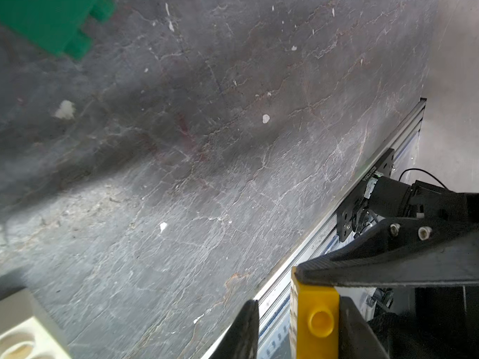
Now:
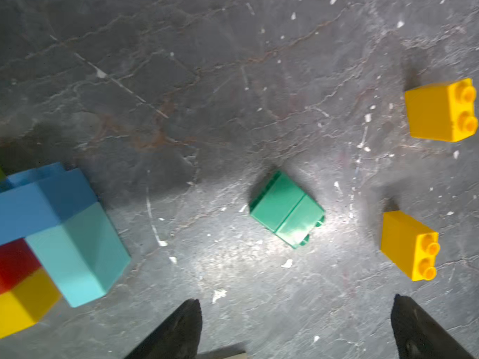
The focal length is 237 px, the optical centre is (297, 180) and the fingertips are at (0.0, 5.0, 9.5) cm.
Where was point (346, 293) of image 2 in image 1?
[192, 155]
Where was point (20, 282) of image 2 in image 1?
out of view
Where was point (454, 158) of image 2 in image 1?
out of view
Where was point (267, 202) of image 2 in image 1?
out of view
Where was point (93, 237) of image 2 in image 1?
out of view
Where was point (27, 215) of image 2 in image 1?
out of view
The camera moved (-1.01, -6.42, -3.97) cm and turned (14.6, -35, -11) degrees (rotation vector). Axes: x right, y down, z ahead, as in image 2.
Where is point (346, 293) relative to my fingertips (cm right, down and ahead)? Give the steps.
In image 1: (192, 155)
Lens distortion: small, but non-square pixels can throw off triangulation
Estimated depth ≈ 19.2 cm
Right of the camera ≈ 4.0 cm
Down from the camera ≈ 8.6 cm
From the fingertips = (right, down, depth) − fingertips = (4.0, 8.6, 19.2) − (0.0, 5.0, 9.5) = (4.0, 3.6, 9.7) cm
Between the fingers? no
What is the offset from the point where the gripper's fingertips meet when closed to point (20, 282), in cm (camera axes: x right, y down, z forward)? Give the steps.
In image 1: out of view, so can't triangulate
Estimated depth ≈ 11.1 cm
Right of the camera ≈ -13.0 cm
Down from the camera ≈ 4.5 cm
From the fingertips = (right, down, depth) − fingertips = (-13.0, 4.5, 11.1) − (0.0, 5.0, 9.5) = (-13.0, -0.5, 1.6) cm
Between the fingers? no
